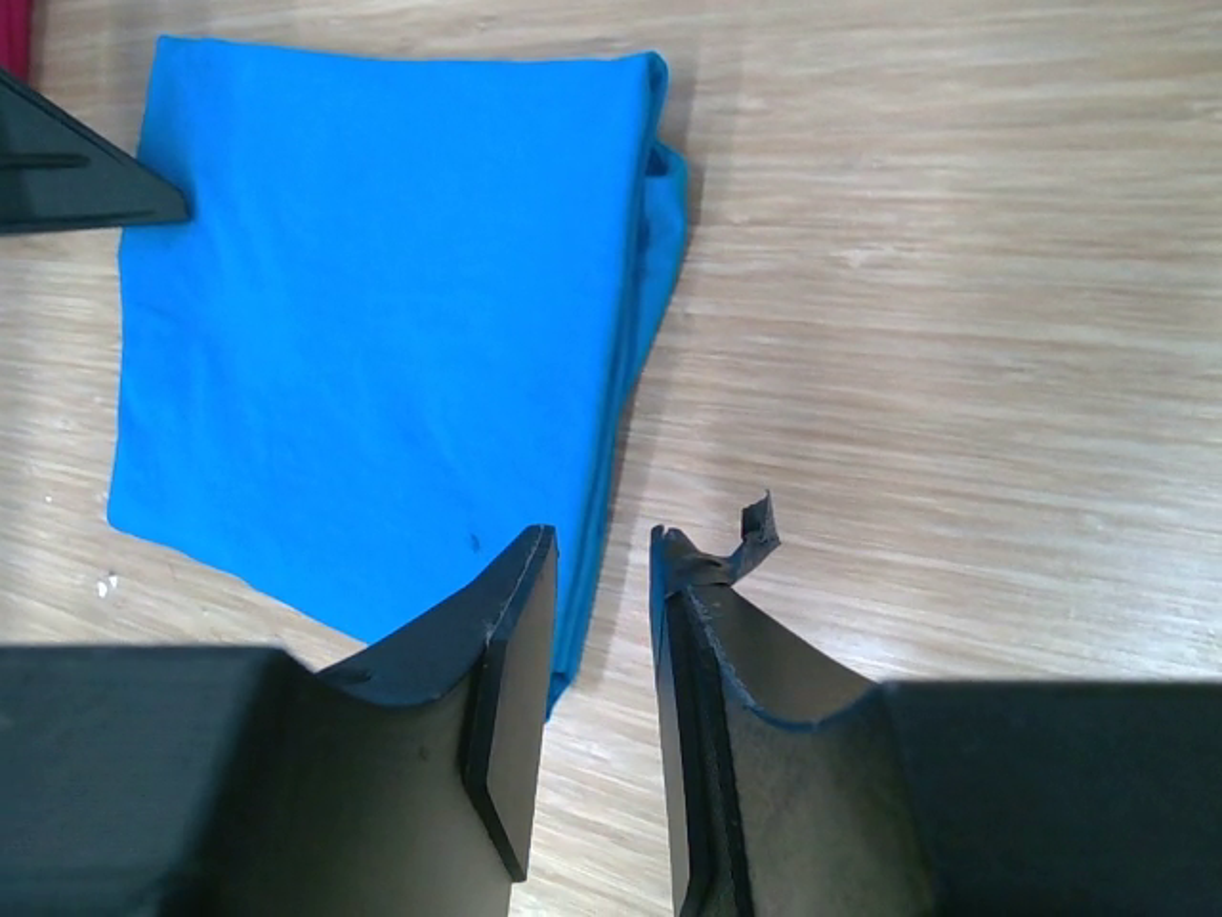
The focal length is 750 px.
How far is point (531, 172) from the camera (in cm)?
23.6
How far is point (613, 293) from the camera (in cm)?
22.4
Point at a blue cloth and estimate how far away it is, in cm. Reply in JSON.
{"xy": [388, 339], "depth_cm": 26.4}
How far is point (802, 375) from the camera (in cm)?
22.9
